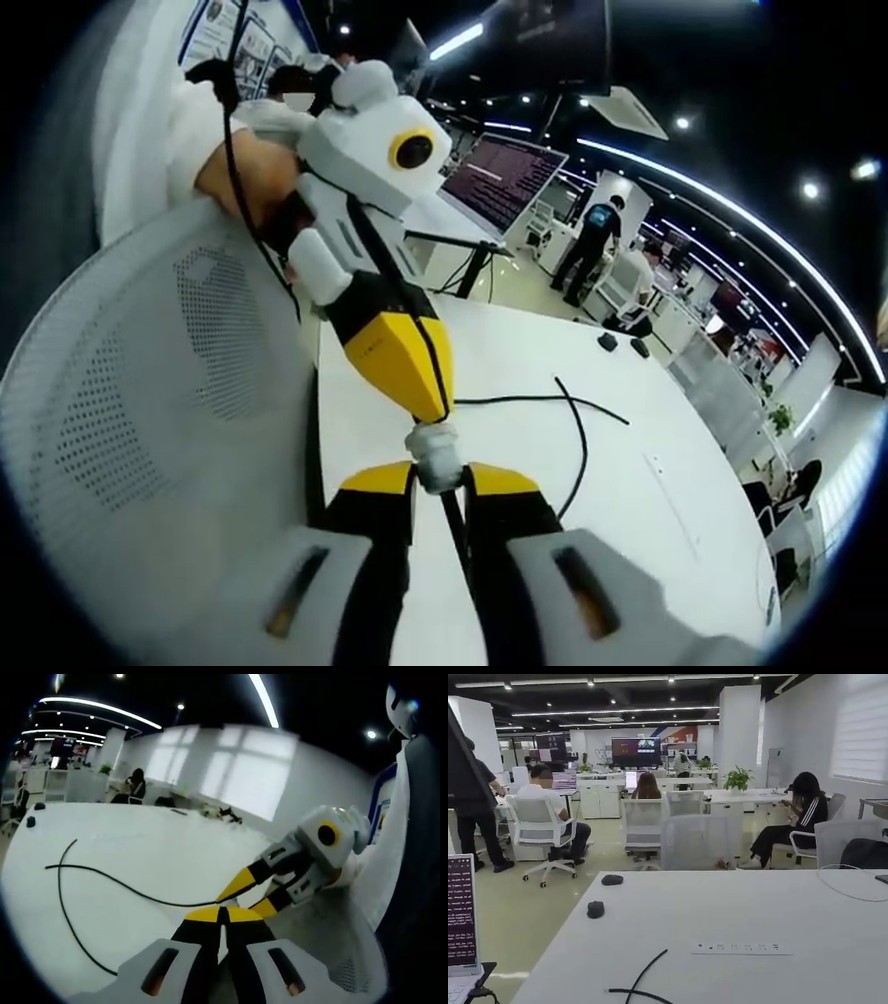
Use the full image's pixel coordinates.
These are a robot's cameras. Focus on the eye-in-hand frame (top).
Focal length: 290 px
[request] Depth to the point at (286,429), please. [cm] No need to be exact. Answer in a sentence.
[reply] The point at (286,429) appears at a camera distance of 25 centimetres.
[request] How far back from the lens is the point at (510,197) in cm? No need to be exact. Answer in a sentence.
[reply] The distance between the lens and the point at (510,197) is 58 centimetres.
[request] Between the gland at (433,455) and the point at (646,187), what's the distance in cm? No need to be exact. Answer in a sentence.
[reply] The distance of the gland at (433,455) from the point at (646,187) is about 704 centimetres.
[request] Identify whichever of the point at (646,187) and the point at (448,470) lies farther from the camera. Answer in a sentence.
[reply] In this photo, of the point at (646,187) and the point at (448,470), the more distant one is the point at (646,187).
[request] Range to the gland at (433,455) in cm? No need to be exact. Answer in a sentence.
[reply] The distance from the camera to the gland at (433,455) is 11 centimetres.
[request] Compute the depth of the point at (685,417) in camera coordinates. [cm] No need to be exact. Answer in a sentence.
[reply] The distance between the lens and the point at (685,417) is 69 centimetres.
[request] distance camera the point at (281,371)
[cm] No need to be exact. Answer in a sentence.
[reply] The picture puts the point at (281,371) at a depth of 27 centimetres.
